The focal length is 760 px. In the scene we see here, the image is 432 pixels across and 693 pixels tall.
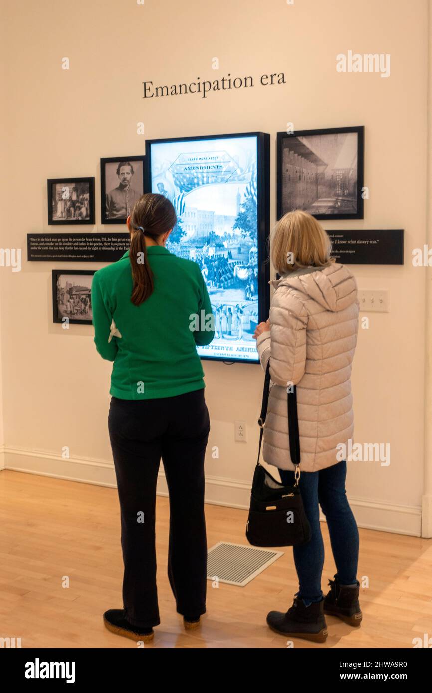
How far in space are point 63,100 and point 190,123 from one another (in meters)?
0.99

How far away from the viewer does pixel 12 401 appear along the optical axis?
528 cm

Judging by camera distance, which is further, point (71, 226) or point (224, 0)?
point (71, 226)

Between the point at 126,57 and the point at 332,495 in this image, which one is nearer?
the point at 332,495

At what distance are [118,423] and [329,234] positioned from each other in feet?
5.84

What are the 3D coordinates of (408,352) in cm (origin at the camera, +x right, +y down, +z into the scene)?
(98, 3, 387)

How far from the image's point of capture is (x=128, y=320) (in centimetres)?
266

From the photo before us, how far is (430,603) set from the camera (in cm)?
319

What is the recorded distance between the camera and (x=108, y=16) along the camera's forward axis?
4559 mm

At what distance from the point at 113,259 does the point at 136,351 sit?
213cm

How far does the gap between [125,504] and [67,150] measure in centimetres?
281

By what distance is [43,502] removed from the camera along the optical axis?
4609 millimetres

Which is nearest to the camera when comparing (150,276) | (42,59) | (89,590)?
(150,276)

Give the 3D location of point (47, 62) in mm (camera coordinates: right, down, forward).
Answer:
(-1080, -1817, 4840)

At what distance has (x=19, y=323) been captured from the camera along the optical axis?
518cm

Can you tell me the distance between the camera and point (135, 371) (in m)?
2.69

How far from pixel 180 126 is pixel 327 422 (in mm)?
2350

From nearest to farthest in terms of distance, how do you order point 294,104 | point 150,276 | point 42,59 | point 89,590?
point 150,276, point 89,590, point 294,104, point 42,59

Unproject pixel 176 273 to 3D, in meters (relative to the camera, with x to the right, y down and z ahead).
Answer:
(-0.14, -0.26, 2.70)

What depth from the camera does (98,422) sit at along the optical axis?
490 centimetres

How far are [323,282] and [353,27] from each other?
6.07ft

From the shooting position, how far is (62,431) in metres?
5.07

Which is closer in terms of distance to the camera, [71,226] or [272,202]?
[272,202]
